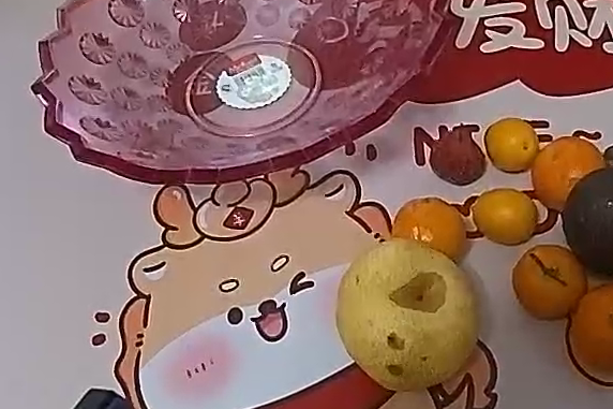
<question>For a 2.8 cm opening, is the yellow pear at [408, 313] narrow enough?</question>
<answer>nope</answer>
